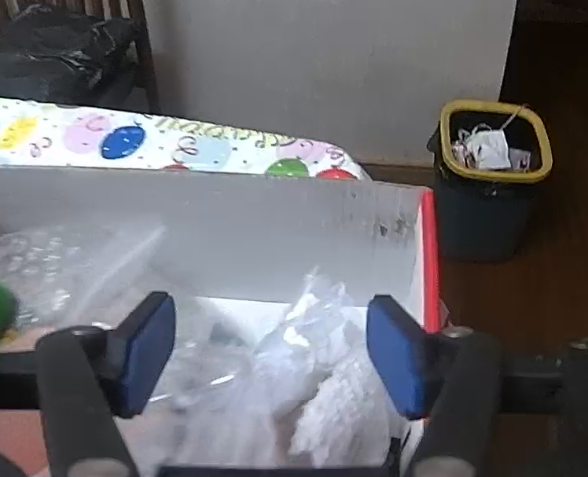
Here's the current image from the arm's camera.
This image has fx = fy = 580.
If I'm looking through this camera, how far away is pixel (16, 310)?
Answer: 0.247 m
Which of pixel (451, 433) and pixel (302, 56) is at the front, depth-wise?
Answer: Pixel (451, 433)
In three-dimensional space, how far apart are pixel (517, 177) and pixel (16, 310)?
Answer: 0.998 m
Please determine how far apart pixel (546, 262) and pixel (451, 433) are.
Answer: 1.355 m
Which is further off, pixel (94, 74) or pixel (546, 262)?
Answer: Pixel (546, 262)
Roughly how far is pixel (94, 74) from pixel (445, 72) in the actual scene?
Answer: 0.726 m
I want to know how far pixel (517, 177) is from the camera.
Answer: 1.063 m
